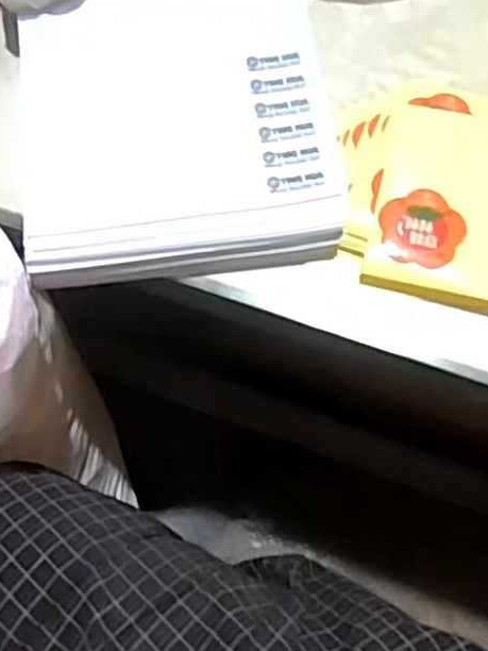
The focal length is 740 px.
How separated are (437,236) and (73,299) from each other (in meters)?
0.55

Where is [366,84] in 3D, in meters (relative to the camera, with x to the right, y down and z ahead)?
(0.089, -0.175, 0.540)

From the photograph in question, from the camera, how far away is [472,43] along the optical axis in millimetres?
553

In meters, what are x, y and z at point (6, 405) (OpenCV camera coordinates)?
(-0.168, 0.057, 0.522)

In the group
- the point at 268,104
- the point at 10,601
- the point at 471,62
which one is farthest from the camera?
the point at 471,62

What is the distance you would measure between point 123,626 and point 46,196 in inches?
10.60

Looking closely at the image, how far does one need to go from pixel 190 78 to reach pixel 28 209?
0.14 metres

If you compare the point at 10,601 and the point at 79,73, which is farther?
the point at 79,73

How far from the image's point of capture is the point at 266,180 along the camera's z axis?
476 mm

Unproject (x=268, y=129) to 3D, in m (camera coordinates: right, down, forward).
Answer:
(0.016, -0.129, 0.488)

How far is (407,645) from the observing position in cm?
46.0

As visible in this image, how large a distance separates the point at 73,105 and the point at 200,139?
89 mm

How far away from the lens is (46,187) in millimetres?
476

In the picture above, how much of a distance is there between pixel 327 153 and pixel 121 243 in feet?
0.47

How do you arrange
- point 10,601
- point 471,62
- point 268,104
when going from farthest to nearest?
1. point 471,62
2. point 268,104
3. point 10,601

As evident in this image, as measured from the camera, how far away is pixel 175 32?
51.9 cm

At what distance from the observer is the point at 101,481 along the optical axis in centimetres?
72.7

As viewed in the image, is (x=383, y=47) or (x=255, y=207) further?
(x=383, y=47)

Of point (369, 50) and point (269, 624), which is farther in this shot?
point (369, 50)

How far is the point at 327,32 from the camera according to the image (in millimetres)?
560

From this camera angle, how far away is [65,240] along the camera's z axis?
1.528 ft

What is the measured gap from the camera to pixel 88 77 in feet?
1.66

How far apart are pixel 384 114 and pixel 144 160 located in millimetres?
173
